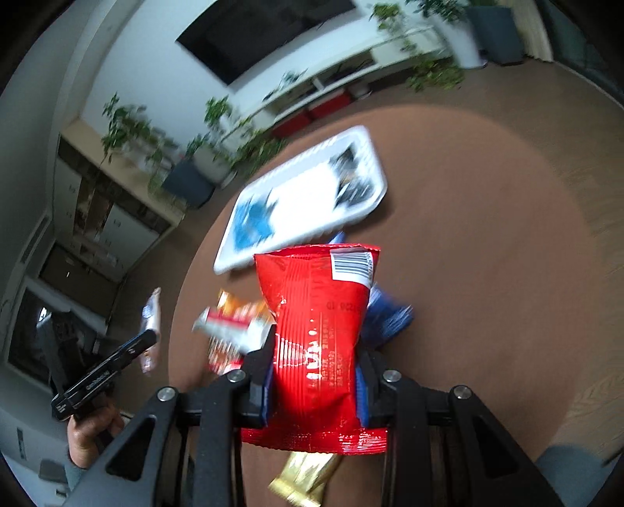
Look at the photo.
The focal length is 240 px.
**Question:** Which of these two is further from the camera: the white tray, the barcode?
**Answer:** the white tray

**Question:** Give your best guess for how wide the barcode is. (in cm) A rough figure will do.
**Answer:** 2 cm

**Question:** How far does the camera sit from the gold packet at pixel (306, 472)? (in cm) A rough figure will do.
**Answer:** 15 cm

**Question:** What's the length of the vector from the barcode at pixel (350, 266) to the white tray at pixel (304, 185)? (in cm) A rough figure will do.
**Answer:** 31 cm

